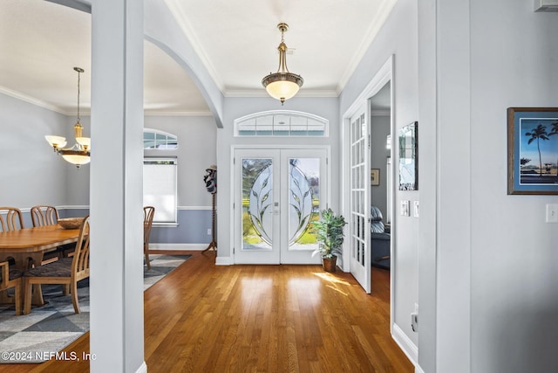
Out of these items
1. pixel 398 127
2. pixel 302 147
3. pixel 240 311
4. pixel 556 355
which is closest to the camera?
pixel 556 355

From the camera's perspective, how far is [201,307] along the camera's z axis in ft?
10.7

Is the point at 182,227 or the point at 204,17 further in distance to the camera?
the point at 182,227

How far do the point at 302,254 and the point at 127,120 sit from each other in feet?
12.7

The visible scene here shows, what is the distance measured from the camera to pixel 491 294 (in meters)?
1.79

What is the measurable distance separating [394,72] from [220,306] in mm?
2891

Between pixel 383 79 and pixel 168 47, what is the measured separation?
2.02 metres

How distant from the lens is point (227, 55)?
3781 millimetres

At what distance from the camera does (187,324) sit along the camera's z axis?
9.33 feet

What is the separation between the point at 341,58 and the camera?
12.6 ft

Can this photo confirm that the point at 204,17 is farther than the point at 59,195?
No

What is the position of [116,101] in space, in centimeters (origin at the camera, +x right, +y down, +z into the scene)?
(-94, -49, 175)

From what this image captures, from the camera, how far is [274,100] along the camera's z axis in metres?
5.14

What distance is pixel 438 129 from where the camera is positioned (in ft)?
5.63

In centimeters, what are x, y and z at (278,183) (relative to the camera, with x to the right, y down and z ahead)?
(-1, -6, 510)

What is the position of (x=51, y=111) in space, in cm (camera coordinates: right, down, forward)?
(-455, -150, 603)

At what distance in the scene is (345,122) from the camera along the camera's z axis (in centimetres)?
476

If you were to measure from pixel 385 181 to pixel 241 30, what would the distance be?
178 inches

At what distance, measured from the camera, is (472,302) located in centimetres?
180

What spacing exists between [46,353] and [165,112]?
4.91 meters

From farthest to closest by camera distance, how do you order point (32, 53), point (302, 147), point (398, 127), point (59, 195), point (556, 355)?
point (59, 195), point (302, 147), point (32, 53), point (398, 127), point (556, 355)

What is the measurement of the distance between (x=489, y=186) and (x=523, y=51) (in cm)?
82

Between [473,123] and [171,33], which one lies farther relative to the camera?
[171,33]
